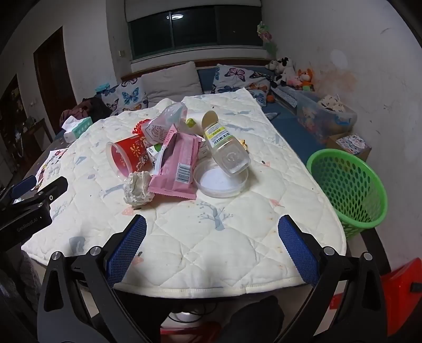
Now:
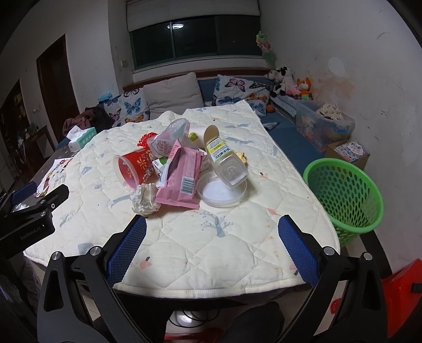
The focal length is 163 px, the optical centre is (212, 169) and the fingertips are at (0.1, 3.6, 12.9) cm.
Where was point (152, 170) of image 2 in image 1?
[146, 157]
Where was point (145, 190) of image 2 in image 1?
[138, 179]
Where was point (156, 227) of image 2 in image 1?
[149, 218]
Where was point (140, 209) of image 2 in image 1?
[132, 200]
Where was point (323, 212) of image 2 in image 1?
[329, 204]
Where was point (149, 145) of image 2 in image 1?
[143, 131]
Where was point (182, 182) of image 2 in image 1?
[177, 170]
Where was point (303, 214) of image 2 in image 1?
[308, 206]
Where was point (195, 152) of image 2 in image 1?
[192, 138]
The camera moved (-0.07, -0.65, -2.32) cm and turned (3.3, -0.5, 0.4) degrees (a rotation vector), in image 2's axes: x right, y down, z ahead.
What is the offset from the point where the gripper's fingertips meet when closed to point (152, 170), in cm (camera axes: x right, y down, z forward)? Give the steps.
Match in image 1: (146, 157)
Lens distortion: small
Without the rotation = (146, 157) rotated by (-3.3, 0.5, -0.4) degrees = (148, 167)
Parallax in x = 148 - 152 = -4 px, too small to triangulate
Depth by eye ≈ 34.2 cm
Right of the camera ≈ -13.2 cm
Down from the camera ≈ 0.0 cm
Offset = (right, down, depth) - fingertips = (-13.2, 0.0, 34.2) - (0.1, 3.6, 12.9) = (-13.3, -3.6, 21.3) cm
Between the fingers? no
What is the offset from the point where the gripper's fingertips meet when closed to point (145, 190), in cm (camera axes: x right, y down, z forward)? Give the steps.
Match in image 1: (138, 179)
Lens distortion: small
Without the rotation = (138, 179) rotated by (-3.3, 0.5, -0.4) degrees = (139, 189)
Parallax in x = 139 - 145 = -6 px, too small to triangulate
Depth by eye ≈ 25.5 cm
Right of the camera ≈ -11.1 cm
Down from the camera ≈ 3.5 cm
Offset = (right, down, depth) - fingertips = (-11.1, 3.5, 25.5) - (0.1, 3.6, 12.9) = (-11.2, -0.1, 12.6) cm
Between the fingers? no
